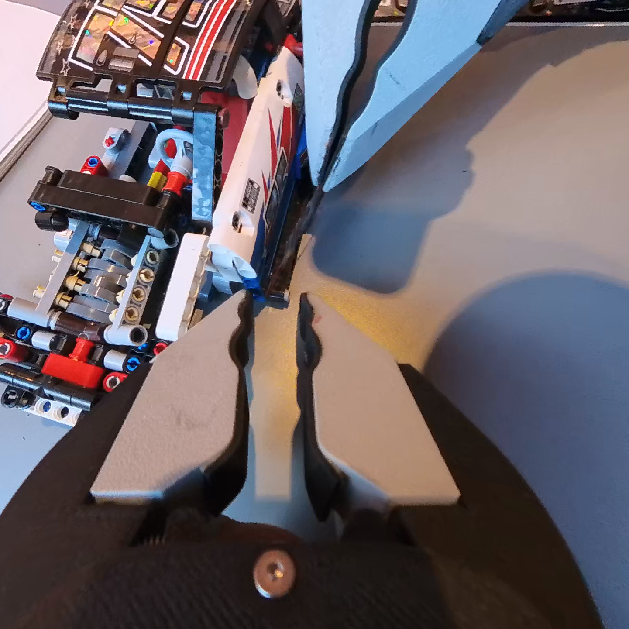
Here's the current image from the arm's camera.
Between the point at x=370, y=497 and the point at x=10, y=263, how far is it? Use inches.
8.0
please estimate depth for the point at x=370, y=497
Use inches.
2.5
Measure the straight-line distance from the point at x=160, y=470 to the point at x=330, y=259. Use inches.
5.1
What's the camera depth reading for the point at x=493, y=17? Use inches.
4.4
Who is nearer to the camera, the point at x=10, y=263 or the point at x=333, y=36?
point at x=333, y=36
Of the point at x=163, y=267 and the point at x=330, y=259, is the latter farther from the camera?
Yes
